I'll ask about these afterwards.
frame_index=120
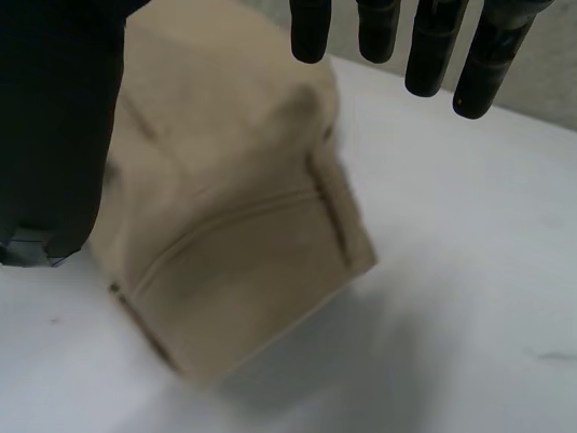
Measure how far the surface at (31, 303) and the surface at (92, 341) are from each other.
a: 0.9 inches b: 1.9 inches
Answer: b: 1.9 inches
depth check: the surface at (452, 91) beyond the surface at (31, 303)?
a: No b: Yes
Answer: b: Yes
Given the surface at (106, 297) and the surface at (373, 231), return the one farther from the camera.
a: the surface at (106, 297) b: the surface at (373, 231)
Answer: b: the surface at (373, 231)
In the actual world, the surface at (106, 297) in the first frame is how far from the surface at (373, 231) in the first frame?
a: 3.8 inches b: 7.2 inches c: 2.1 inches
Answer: b: 7.2 inches
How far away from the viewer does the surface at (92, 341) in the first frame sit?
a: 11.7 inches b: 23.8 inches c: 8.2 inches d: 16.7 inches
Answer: c: 8.2 inches
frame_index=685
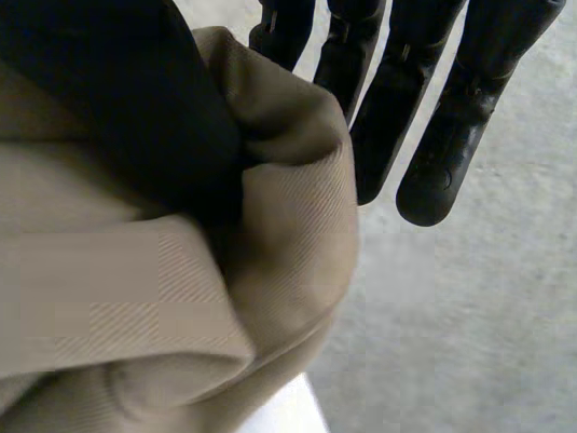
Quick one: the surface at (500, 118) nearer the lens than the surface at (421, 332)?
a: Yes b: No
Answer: a: Yes
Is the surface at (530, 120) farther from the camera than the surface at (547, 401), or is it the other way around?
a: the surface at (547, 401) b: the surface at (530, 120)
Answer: a: the surface at (547, 401)
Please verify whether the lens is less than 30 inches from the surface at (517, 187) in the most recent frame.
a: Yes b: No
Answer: a: Yes
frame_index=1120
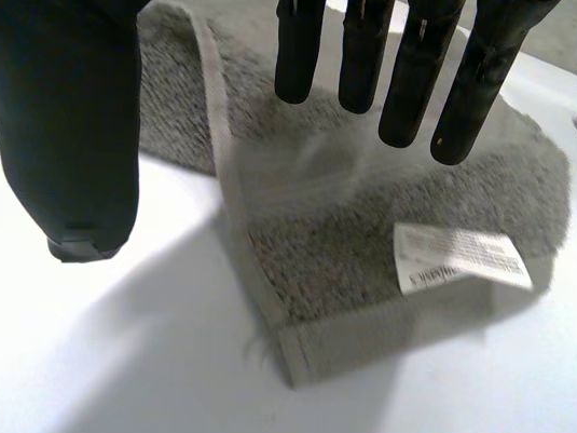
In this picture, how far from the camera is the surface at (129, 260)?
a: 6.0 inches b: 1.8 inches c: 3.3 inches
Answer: a: 6.0 inches
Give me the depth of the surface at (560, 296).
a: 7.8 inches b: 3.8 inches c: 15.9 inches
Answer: a: 7.8 inches
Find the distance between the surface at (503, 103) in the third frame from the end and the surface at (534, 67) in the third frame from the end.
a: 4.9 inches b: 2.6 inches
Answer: b: 2.6 inches
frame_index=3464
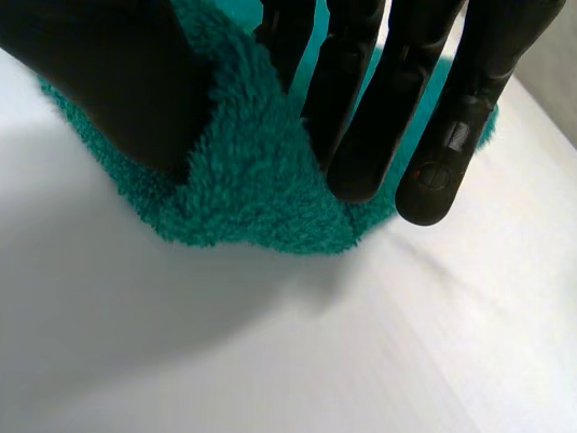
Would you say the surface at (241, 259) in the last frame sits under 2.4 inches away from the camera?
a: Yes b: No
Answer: b: No
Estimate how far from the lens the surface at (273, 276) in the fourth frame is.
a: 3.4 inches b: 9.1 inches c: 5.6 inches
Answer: c: 5.6 inches
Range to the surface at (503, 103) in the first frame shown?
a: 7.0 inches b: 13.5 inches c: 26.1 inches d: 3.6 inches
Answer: c: 26.1 inches
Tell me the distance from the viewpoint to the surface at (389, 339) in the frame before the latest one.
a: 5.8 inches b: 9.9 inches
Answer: a: 5.8 inches
